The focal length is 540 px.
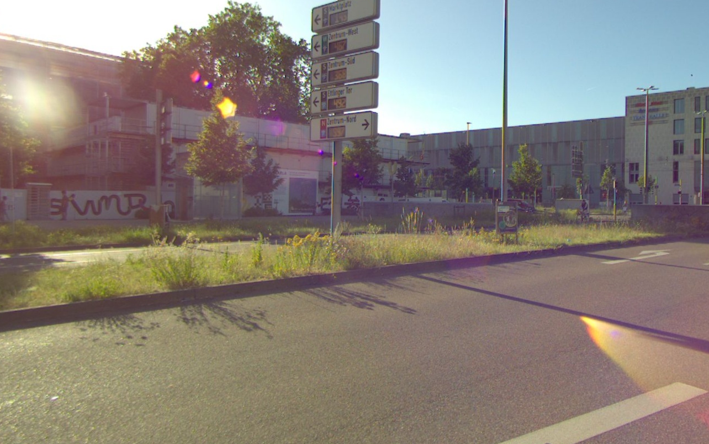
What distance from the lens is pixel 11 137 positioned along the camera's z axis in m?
20.9

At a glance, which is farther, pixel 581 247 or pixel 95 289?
pixel 581 247

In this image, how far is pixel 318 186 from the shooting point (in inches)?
2163

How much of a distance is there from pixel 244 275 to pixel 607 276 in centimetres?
617

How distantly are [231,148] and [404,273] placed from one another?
1865 cm

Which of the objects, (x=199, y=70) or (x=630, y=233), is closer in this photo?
(x=630, y=233)

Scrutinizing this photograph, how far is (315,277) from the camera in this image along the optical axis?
868 cm

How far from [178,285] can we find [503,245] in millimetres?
7828

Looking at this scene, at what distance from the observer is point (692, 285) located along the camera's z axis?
8.51 m

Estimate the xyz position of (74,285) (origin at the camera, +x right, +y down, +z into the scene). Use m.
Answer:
(-3.41, 0.73, 6.99)

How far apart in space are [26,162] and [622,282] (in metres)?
21.8

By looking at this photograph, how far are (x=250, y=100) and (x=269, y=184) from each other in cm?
1601

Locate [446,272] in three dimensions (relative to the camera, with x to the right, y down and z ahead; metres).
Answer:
(1.64, 0.85, 9.57)

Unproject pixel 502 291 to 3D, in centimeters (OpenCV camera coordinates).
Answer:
(216, 97, 782)

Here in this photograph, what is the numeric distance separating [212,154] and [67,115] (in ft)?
192

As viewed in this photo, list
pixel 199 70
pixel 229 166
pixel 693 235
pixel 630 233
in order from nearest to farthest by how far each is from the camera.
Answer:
pixel 630 233
pixel 693 235
pixel 229 166
pixel 199 70

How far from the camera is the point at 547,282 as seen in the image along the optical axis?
8482mm

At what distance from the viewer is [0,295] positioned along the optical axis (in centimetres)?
688

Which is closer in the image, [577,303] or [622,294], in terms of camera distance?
[577,303]

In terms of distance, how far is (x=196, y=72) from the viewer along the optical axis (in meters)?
60.6

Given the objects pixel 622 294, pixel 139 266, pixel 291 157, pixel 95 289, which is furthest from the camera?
pixel 291 157

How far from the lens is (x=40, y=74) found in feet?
239

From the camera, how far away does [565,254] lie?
1213 cm
